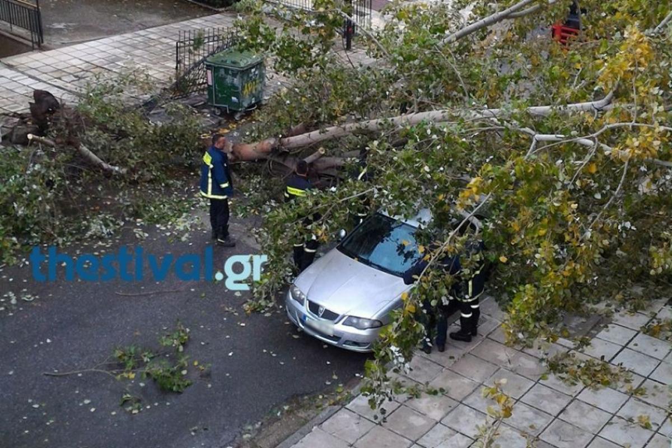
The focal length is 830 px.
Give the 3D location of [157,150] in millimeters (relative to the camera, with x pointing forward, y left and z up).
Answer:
(11977, 2584, 1064)

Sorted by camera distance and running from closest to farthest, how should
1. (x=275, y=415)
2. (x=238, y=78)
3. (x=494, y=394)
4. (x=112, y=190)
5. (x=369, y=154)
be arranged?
(x=494, y=394) → (x=275, y=415) → (x=369, y=154) → (x=112, y=190) → (x=238, y=78)

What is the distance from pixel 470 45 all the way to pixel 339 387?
16.1ft

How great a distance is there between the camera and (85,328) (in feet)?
29.7

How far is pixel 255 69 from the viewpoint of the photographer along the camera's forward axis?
14609 mm

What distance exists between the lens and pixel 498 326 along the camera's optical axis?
954 cm

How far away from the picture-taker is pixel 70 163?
36.2 feet

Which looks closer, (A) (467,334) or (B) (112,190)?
(A) (467,334)

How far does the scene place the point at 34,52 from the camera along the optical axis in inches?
672

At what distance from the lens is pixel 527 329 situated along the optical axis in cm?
675

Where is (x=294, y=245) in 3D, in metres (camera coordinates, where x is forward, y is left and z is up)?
(8.99, 0.45, -0.23)

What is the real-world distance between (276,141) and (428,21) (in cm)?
265

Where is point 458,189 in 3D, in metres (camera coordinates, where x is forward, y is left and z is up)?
(8.11, -1.20, 0.34)

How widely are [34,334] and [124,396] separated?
153 cm

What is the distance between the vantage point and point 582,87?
26.9 feet

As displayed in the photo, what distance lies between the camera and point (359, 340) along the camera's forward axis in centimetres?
858

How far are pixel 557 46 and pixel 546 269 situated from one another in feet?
15.6

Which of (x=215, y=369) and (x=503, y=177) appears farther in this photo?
(x=215, y=369)

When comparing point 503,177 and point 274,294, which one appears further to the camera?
point 274,294

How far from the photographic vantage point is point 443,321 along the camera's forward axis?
8875 mm

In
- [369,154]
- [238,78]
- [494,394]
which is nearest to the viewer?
[494,394]

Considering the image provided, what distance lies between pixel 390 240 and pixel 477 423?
2.48 meters

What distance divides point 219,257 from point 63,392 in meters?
3.01
